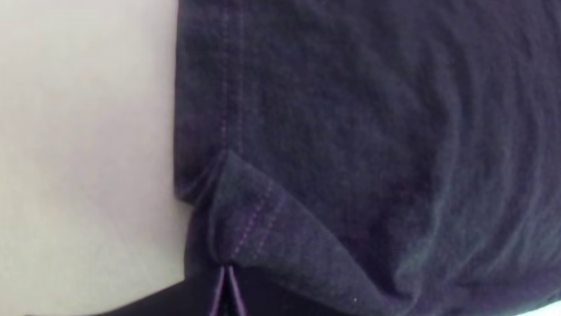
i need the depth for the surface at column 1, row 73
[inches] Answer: 4.2 inches
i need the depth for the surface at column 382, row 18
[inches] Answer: 5.1 inches
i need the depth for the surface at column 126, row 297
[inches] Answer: 5.2 inches
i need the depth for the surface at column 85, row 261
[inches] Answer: 5.0 inches
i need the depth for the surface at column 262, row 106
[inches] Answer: 5.1 inches
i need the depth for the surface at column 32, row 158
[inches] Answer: 4.6 inches
